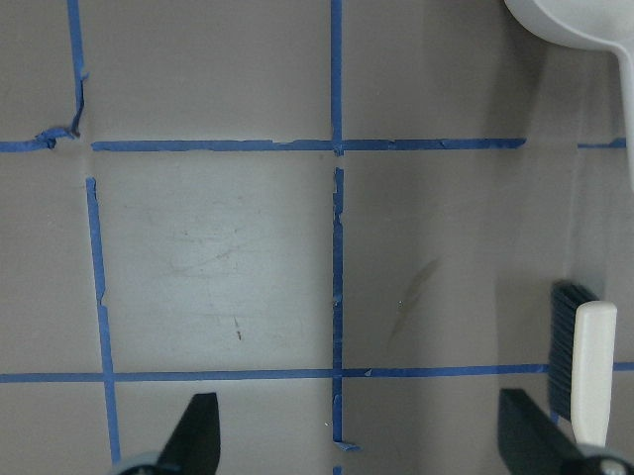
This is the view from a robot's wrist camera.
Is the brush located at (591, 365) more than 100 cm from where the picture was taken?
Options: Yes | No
No
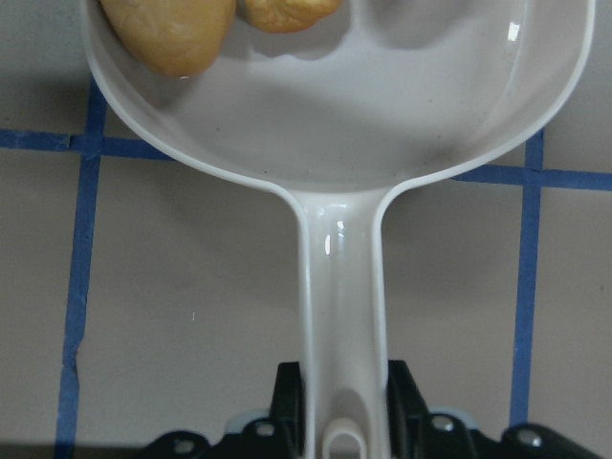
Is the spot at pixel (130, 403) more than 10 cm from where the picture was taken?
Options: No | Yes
Yes
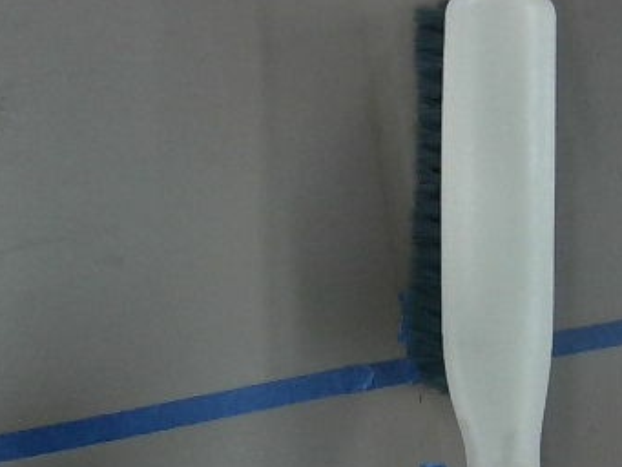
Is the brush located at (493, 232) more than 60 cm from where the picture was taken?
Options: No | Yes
No
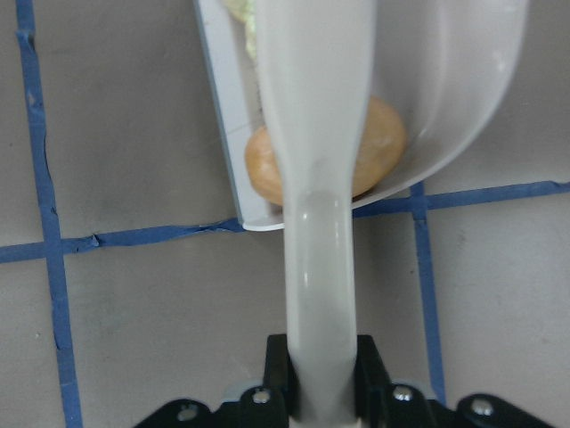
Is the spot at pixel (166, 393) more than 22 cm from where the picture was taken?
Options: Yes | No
Yes
